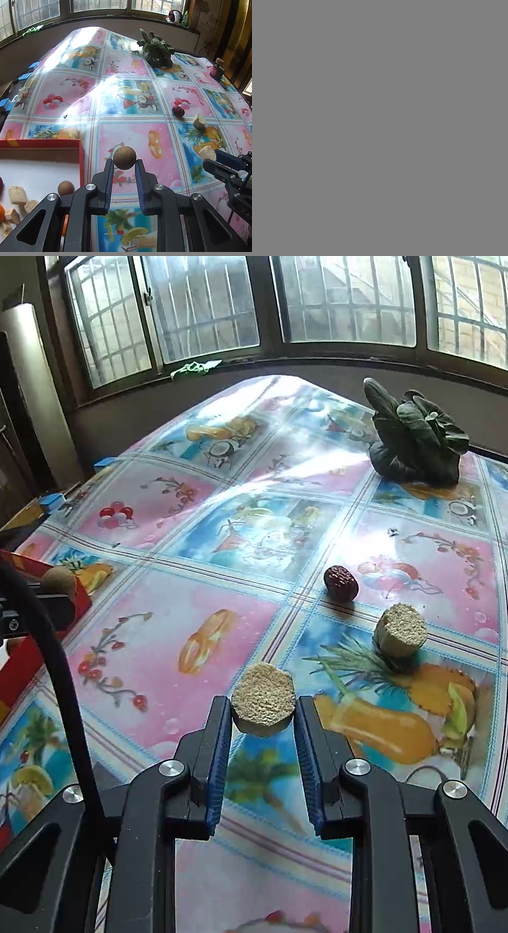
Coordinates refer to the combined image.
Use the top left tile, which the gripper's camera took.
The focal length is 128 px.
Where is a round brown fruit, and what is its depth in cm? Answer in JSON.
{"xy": [125, 157], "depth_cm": 11.4}
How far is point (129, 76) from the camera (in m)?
0.326
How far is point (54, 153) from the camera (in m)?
0.187
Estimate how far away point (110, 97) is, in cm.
27.2
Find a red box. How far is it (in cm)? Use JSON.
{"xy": [81, 163], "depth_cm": 16.7}
